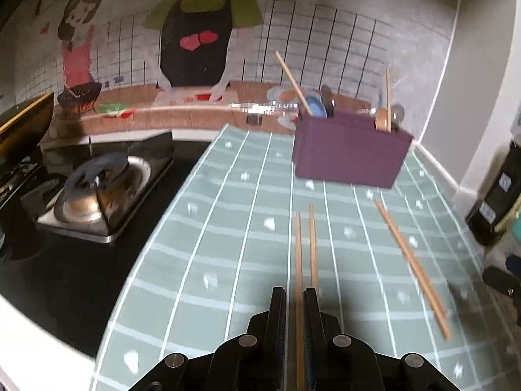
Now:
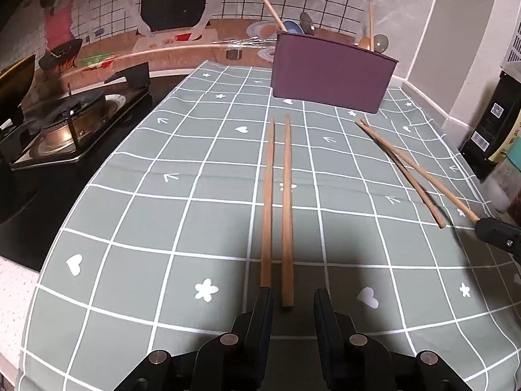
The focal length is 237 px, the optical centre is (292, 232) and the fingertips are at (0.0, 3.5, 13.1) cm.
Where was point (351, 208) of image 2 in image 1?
[368, 314]
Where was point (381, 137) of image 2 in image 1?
[395, 224]
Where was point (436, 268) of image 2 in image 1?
[434, 353]
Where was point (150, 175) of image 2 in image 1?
[189, 276]
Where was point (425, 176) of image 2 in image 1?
[434, 261]
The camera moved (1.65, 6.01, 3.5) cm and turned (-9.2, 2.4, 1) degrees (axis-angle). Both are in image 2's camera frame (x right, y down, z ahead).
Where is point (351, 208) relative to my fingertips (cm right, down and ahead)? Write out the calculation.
Same point in image 1: (368, 314)
Lens distortion: too large to triangulate
Depth by eye ~ 18.9 cm
Right of the camera ~ 4.9 cm
Down from the camera ~ -2.0 cm
From the fingertips = (right, down, depth) - fingertips = (4.9, -2.0, 18.9) - (0.0, 3.5, 13.1) = (4.9, -5.5, 5.8) cm
Is that point where the fingertips would close? no
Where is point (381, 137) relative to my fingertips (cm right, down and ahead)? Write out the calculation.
Same point in image 1: (395, 224)
Lens distortion: too large to triangulate
Depth by eye ~ 27.6 cm
Right of the camera ~ 11.6 cm
Down from the camera ~ -12.3 cm
From the fingertips = (right, down, depth) - fingertips = (11.6, -12.3, 27.6) - (0.0, 3.5, 13.1) = (11.6, -15.8, 14.5) cm
Is that point where the fingertips would close? no
